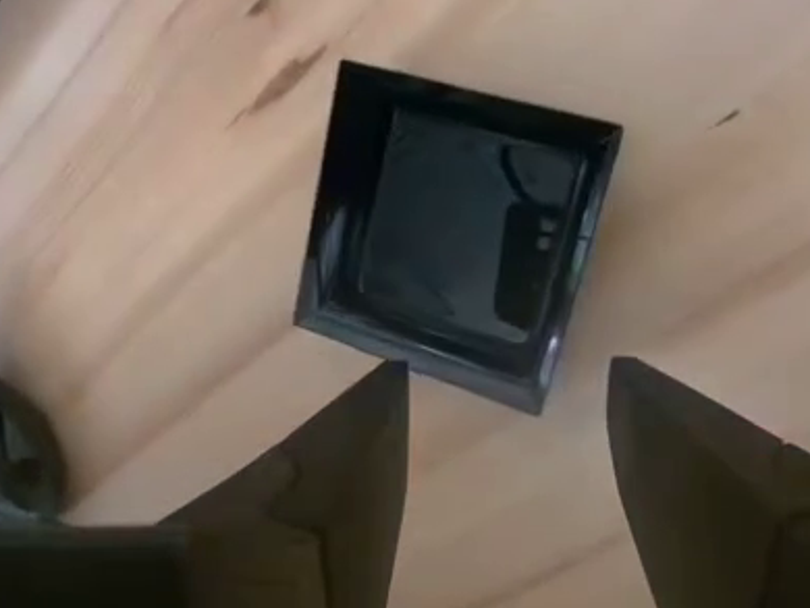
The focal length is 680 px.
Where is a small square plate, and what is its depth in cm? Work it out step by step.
Pixel: (455, 235)
Edge pixels: (413, 369), (482, 93)
Size in pixels = √((482 − 413)² + (369 − 93)²) = 284 px
Real size ≈ 6.3 cm
Depth = focal length × real size / size in pixels = 680 × 6.3 / 284 = 15.1 cm
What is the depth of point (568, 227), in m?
0.143
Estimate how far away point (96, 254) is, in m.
0.200
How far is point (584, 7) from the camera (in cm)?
13.9
